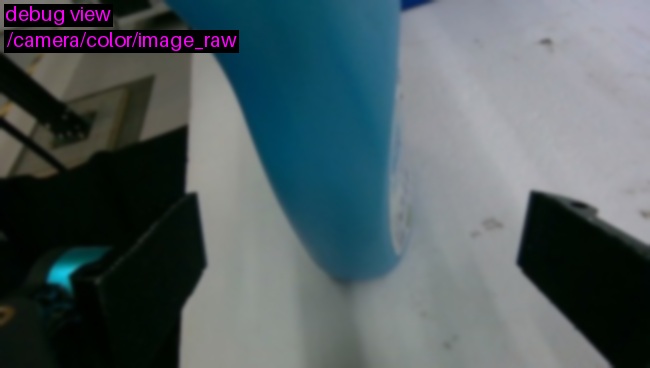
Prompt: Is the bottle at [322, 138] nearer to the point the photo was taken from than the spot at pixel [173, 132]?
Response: yes

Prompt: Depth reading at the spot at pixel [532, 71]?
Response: 20.8 centimetres

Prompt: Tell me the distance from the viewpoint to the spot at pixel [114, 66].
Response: 167.3 centimetres

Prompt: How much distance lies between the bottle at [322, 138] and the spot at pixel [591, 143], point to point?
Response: 16.4 centimetres

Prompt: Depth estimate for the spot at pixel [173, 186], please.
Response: 31.7 centimetres

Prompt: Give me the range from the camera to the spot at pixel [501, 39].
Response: 23.1 centimetres

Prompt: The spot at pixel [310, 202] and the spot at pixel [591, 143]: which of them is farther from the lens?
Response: the spot at pixel [591, 143]

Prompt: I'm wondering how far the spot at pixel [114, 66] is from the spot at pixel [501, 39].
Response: 193.2 centimetres

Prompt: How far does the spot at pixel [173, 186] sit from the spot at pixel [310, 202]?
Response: 25.5 centimetres

